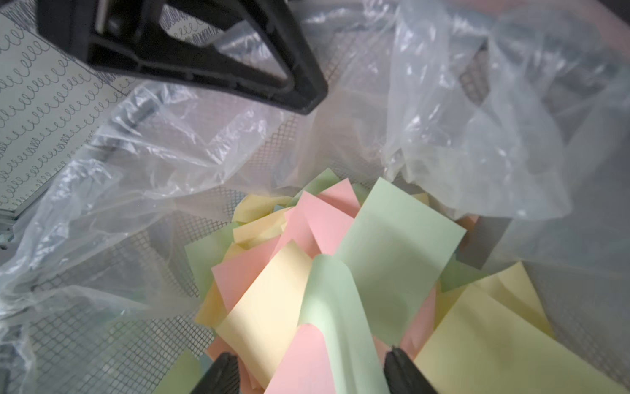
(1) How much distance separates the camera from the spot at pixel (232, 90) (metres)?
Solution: 0.105
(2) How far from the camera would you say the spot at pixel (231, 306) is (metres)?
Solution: 0.170
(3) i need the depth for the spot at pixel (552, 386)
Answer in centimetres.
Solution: 10.7
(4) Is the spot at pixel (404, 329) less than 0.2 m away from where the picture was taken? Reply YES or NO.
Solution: YES
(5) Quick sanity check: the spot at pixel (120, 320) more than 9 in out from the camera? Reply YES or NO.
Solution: NO
